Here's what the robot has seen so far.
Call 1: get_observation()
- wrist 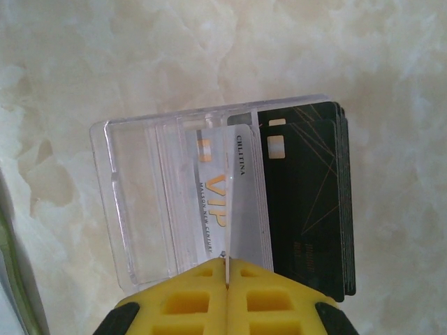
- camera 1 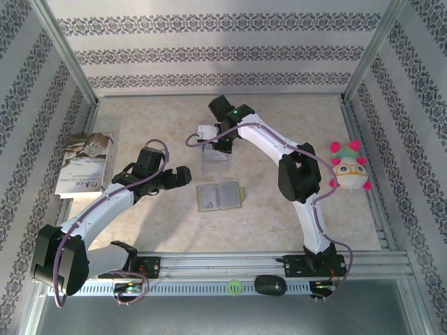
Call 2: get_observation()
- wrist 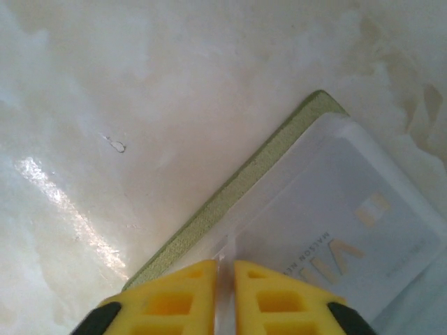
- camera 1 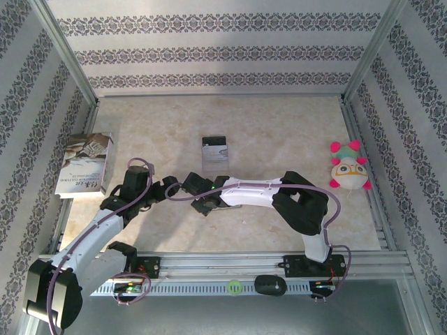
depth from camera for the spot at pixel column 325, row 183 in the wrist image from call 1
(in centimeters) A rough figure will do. 12
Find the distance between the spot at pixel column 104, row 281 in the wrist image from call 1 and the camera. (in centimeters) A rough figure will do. 17
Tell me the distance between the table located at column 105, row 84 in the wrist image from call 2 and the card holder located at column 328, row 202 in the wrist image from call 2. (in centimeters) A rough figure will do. 9
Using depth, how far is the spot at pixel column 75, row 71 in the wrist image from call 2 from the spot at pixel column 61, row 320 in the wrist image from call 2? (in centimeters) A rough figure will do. 9
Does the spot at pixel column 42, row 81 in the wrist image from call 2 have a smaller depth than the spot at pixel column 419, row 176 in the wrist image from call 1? Yes
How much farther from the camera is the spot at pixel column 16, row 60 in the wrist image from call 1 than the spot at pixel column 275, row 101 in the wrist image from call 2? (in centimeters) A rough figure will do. 5
